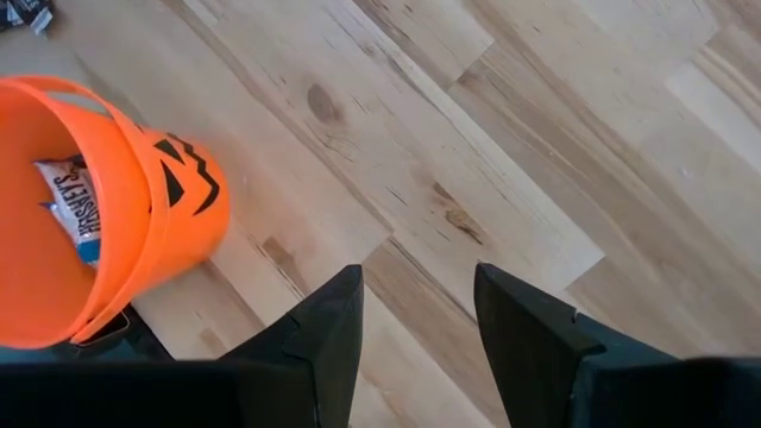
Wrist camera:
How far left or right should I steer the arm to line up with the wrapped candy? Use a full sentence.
For the fingers to line up with the wrapped candy, the hand should shift 0.224 meters to the left.
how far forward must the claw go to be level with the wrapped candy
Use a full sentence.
Along the tool axis, the wrapped candy sits beyond the tool tip by 0.147 meters.
